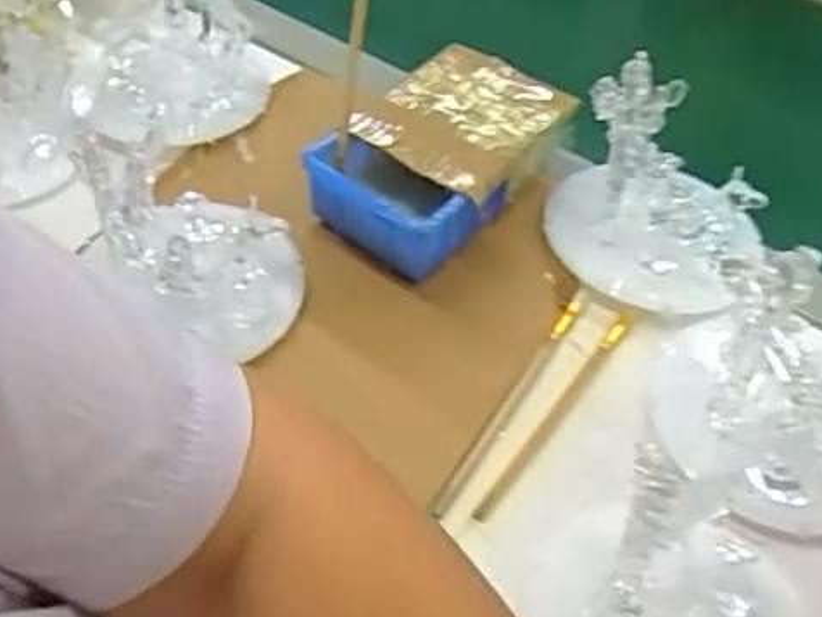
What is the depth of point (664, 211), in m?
0.514
